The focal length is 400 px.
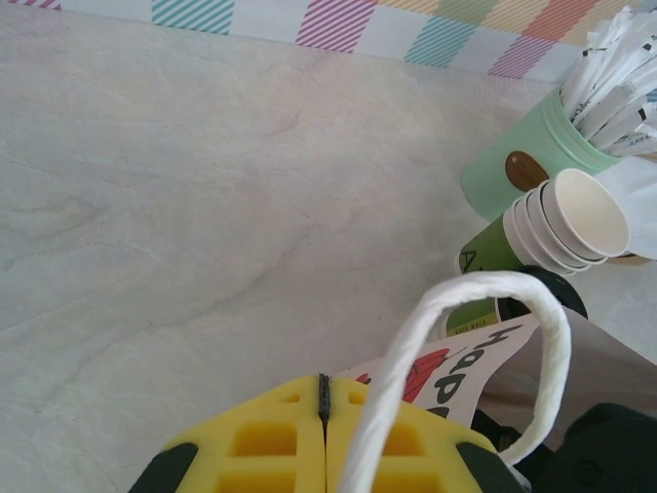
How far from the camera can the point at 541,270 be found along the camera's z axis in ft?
1.16

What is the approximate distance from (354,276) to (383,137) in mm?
207

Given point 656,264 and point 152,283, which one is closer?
point 152,283

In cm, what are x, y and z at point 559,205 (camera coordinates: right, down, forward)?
(20.0, -3.5, 33.8)

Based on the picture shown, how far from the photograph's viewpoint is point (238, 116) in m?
0.45

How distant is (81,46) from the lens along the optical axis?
41.1 centimetres

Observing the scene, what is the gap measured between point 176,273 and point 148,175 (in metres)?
0.10

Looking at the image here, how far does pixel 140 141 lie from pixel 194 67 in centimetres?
12.3

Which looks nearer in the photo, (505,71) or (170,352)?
(170,352)

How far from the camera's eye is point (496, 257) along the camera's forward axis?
1.332 ft

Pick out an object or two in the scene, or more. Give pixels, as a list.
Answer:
- white looped handle (493, 288)

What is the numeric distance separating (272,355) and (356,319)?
9.3 cm

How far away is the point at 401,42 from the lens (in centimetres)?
57.3

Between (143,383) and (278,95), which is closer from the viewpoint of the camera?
(143,383)

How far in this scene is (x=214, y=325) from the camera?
1.140ft

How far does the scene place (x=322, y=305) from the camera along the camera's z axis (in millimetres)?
394

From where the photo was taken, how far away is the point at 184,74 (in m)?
0.45

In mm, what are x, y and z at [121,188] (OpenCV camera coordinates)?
(-184, -54, 366)
